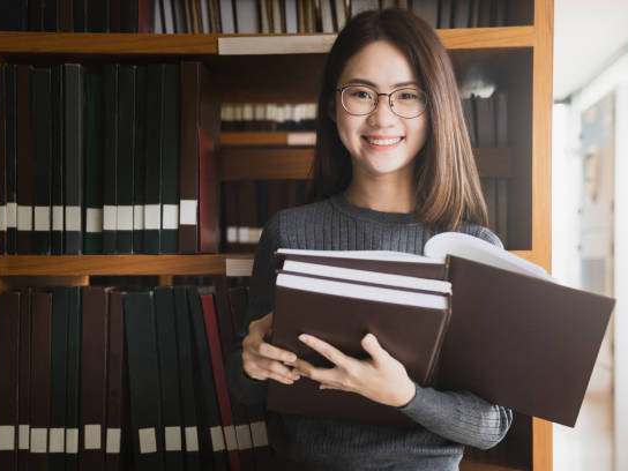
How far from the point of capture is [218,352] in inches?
44.0

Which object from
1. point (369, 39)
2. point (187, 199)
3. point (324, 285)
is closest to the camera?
point (324, 285)

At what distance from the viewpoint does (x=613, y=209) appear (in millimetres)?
3384

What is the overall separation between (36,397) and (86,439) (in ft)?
0.49

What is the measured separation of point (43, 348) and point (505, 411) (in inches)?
39.3

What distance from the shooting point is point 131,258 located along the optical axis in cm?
106

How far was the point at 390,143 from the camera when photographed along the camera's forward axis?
2.97 ft

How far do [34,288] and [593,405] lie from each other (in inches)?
159

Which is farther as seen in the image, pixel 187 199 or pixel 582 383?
pixel 187 199

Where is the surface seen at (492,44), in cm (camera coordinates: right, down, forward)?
(39, -42, 102)

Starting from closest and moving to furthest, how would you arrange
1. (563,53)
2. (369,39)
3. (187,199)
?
(369,39) < (187,199) < (563,53)

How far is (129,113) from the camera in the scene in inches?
42.2

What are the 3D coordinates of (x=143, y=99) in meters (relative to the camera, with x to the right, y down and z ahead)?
(-0.39, -0.31, 1.08)

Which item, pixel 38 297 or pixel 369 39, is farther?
pixel 38 297

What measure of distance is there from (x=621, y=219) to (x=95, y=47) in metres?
3.13

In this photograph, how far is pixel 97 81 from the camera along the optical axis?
3.54 feet

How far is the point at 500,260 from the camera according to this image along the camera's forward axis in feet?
2.17

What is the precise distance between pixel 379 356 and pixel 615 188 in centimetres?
309

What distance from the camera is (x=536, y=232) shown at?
3.35 feet

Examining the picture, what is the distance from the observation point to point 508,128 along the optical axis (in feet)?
3.82

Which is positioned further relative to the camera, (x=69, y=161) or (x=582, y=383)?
(x=69, y=161)

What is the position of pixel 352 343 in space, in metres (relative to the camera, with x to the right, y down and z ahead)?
(0.06, 0.16, 0.68)

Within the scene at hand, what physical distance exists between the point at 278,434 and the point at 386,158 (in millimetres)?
589
